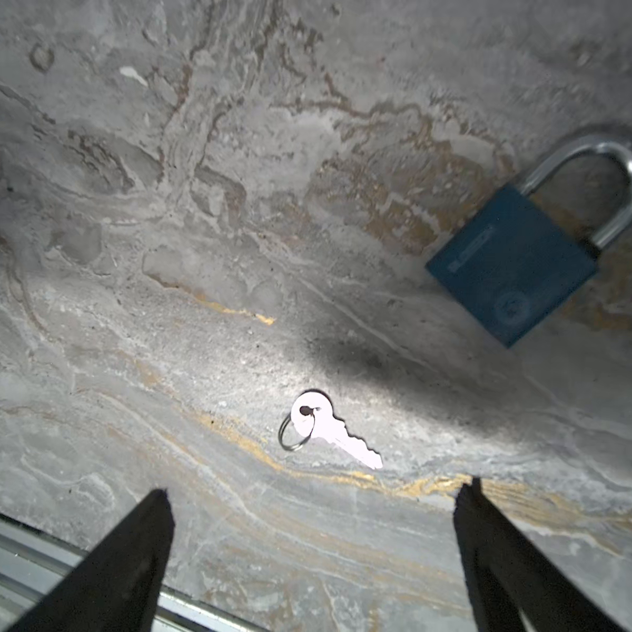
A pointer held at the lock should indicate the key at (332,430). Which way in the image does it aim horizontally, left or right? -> left
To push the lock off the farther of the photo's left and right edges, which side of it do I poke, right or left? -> right
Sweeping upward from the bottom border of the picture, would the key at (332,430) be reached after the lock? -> no
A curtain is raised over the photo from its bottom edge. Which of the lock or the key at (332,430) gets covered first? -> the key
